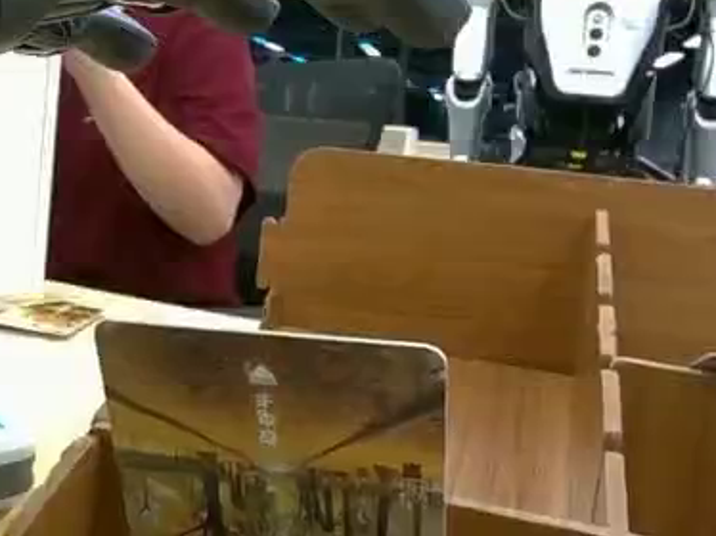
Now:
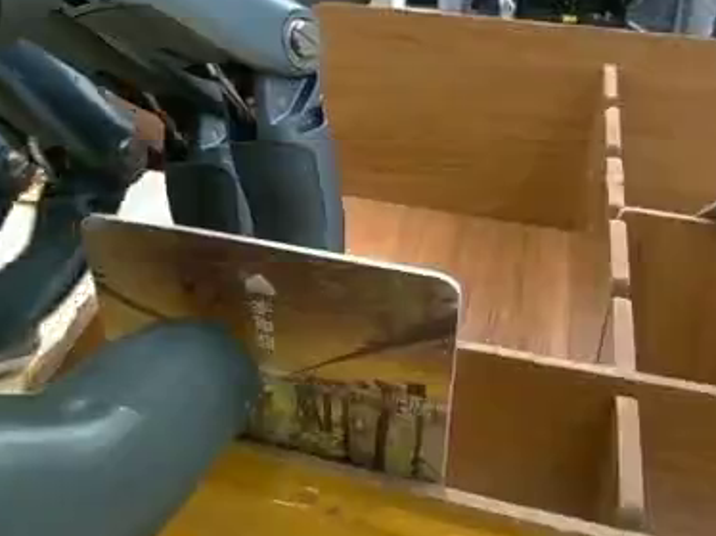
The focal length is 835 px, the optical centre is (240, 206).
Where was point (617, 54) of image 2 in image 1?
[608, 201]
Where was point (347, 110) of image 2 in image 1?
[347, 249]
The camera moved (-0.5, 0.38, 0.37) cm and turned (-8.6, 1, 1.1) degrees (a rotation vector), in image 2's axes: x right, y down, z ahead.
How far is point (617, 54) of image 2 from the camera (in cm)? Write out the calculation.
In image 1: (608, 201)
Lens distortion: small
Without the rotation = (608, 201) rotated by (8.6, -1, -1.1) degrees = (594, 68)
Disparity in x = 594 − 617 = -23 px
Pixels from centre = 594 − 240 = 354 px
Depth = (focal length × move right − pixels from centre × move ahead) ÷ disparity = (835 × (-0.5) − 354 × 0.37) ÷ (-23) = (-417.5 − 130.98) ÷ (-23) = -548.48 ÷ (-23) = 23.8 cm
